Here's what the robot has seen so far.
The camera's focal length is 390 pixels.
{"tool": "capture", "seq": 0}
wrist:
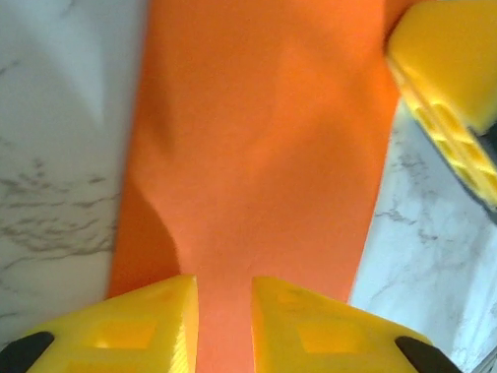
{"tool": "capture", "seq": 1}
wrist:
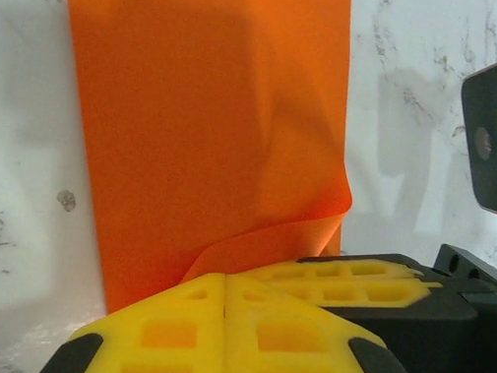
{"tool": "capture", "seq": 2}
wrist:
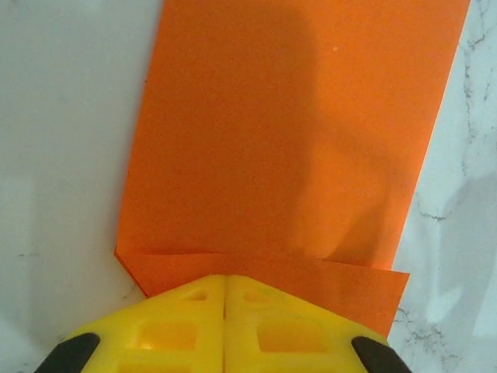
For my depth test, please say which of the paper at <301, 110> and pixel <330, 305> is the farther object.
Pixel <330, 305>
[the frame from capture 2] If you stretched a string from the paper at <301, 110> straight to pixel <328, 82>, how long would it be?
Roughly 11mm
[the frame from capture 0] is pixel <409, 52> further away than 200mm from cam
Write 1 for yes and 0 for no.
0
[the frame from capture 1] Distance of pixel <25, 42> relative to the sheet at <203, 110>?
Roughly 46mm
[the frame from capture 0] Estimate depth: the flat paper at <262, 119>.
Roughly 91mm
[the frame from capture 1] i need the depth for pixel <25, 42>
Roughly 75mm
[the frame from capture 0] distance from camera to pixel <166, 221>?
Roughly 81mm
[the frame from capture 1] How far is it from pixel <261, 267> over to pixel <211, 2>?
Roughly 82mm
